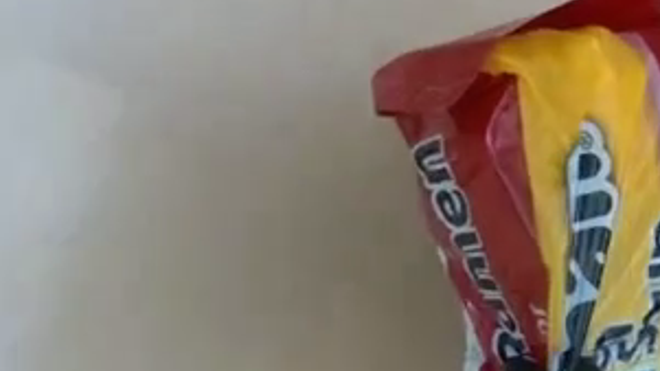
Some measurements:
From the lens, the spot at pixel (231, 251) is about 141 millimetres away.
distance from the spot at pixel (301, 110) to the spot at pixel (349, 227) is roughly 24 millimetres
The Euclidean distance from the spot at pixel (231, 251) to the spot at pixel (112, 159) measures 26 millimetres.
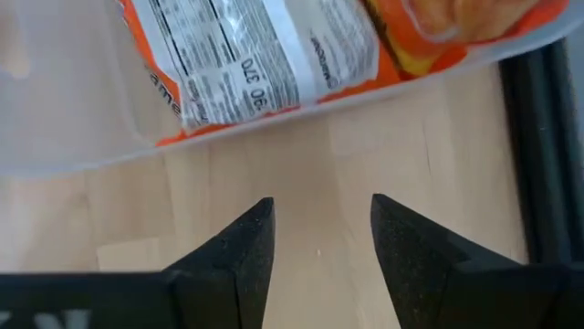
From the lens, the spot at pixel (456, 70) is about 160 millimetres away.
distance from the spot at pixel (55, 47) to the spot at pixel (335, 253) is roughly 193 millimetres
The Euclidean distance from the spot at pixel (456, 70) to the spot at pixel (418, 165) measures 56 millimetres.
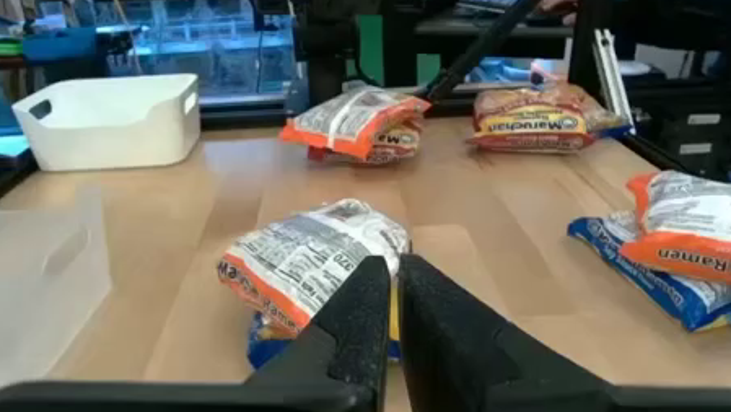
From the lens, the spot at pixel (552, 206) is about 509 millimetres away.
distance from the spot at pixel (163, 367) to the spot at pixel (612, 100) is roughly 623 millimetres
The Euclidean distance from the spot at pixel (678, 181) to the spot at pixel (7, 131) measures 3873 millimetres.
